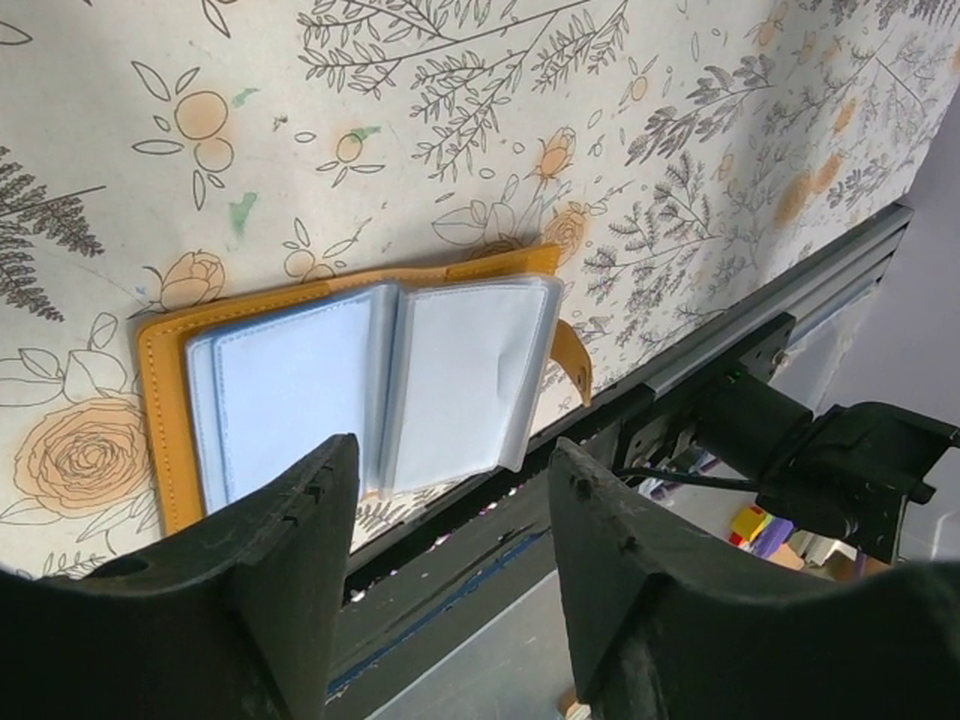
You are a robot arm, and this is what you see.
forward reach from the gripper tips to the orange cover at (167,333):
36 mm.
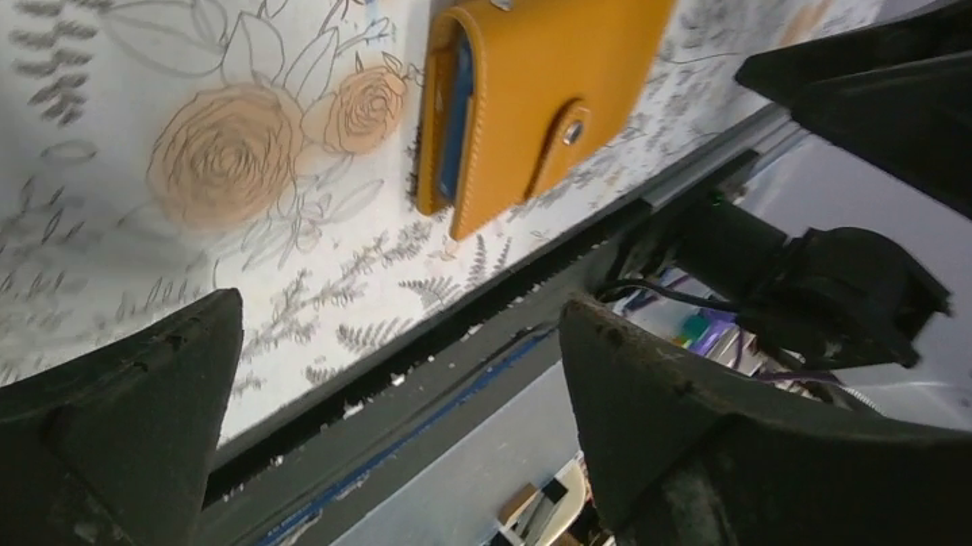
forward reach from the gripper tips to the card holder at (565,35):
73 mm.
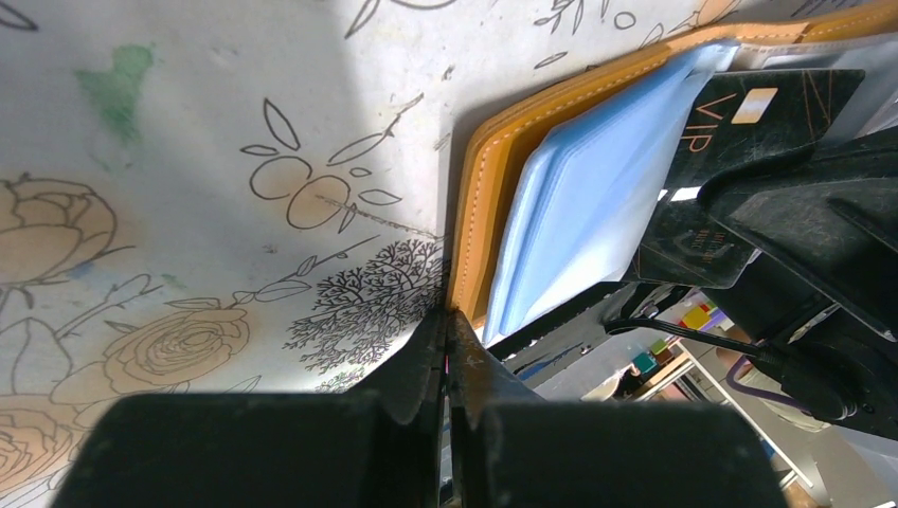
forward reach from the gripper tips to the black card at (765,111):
34 mm.
